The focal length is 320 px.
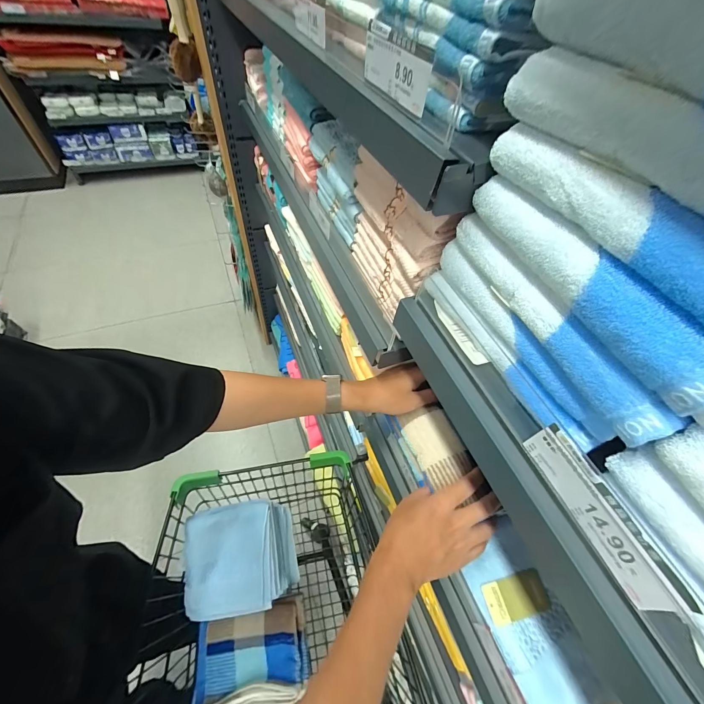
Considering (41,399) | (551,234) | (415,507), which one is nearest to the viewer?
(551,234)

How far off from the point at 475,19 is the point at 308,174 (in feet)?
1.384

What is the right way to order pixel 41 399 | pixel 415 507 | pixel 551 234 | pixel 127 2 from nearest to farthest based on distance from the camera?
pixel 551 234 < pixel 41 399 < pixel 415 507 < pixel 127 2

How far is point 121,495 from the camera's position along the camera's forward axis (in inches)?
51.78

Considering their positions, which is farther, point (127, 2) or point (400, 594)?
point (127, 2)

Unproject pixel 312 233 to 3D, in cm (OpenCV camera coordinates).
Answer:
(-7.1, -21.4, 57.8)

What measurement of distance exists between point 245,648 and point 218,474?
37.7cm

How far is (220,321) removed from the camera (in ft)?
7.053

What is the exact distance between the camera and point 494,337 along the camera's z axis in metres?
0.253

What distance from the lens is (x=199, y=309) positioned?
215.7cm

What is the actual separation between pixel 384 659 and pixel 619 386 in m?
0.286

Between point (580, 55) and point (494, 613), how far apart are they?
0.494 metres

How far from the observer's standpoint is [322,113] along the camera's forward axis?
0.483 m

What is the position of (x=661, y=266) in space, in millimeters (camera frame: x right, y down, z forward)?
(139, -38, 144)

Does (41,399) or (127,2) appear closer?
(41,399)

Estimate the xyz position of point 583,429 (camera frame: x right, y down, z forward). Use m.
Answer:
(0.155, 0.052, 0.215)

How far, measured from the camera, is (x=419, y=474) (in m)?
0.439

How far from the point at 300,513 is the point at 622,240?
93.9cm

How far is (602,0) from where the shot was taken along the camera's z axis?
0.140 m

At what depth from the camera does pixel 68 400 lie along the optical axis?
0.267 metres

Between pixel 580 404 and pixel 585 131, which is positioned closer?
pixel 585 131

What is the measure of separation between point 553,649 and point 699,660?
0.259 meters

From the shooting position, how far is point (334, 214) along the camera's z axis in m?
0.542
